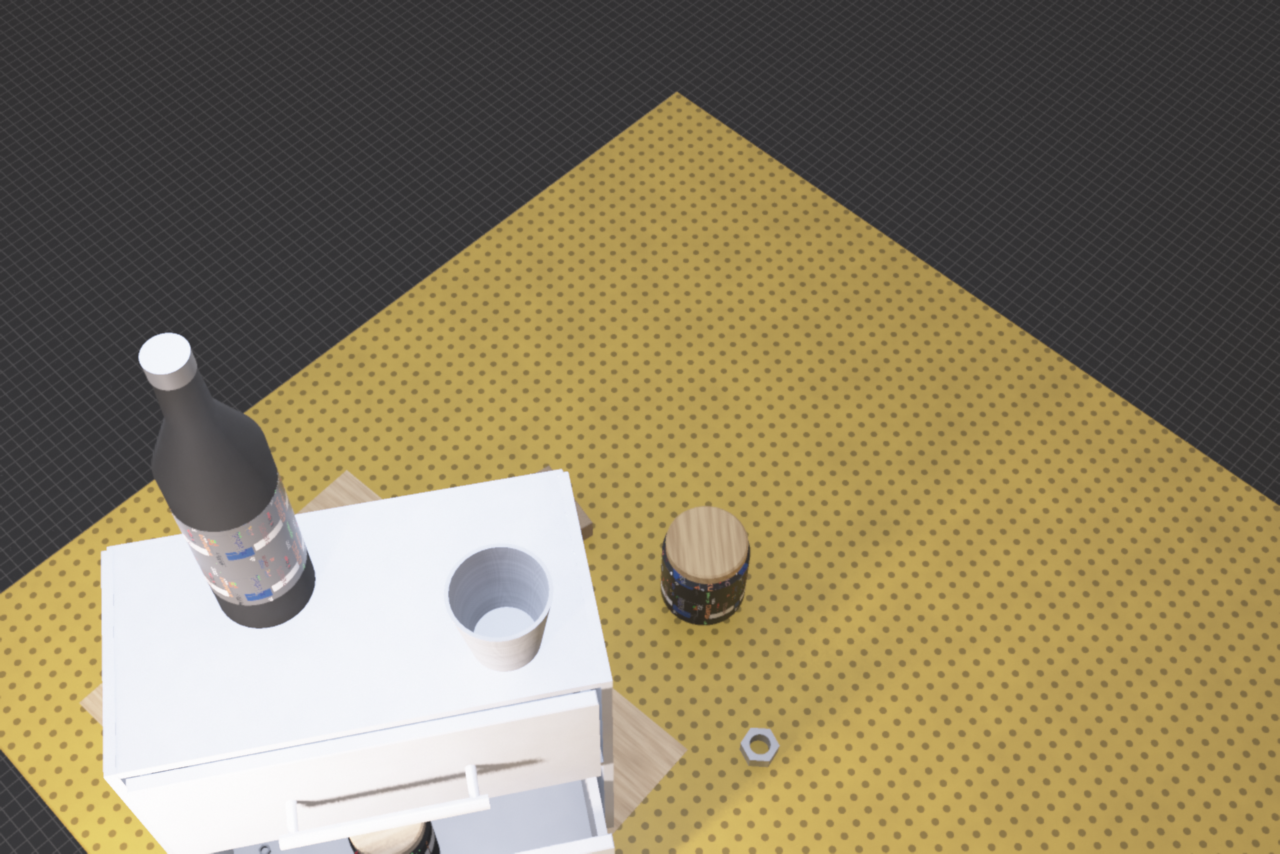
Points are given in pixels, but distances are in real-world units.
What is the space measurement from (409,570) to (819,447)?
605mm

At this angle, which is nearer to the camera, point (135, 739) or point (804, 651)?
point (135, 739)

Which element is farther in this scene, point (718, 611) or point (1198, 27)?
point (1198, 27)

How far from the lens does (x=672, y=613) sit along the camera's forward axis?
1.493m

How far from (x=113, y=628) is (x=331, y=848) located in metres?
0.354

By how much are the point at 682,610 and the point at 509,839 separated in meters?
0.279

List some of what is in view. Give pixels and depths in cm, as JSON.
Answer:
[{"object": "bottle", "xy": [226, 494], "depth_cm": 96.0}, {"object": "jar", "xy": [704, 565], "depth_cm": 141.3}]

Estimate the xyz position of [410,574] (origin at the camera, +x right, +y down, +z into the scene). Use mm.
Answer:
(-177, 114, 1142)

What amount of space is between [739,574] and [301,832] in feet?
1.638

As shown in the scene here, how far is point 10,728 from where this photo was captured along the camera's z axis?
1426 mm

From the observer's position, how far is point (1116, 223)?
288.6 cm

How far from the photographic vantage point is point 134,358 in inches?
105.70

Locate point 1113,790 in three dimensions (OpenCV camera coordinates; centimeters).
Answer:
(45.0, 34.5, 140.3)

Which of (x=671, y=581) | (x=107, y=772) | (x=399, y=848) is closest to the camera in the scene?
(x=107, y=772)

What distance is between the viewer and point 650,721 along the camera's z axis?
1.436m

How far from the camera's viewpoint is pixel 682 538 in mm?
1429

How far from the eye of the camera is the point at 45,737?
4.663ft

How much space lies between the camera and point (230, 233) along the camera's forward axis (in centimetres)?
284.9
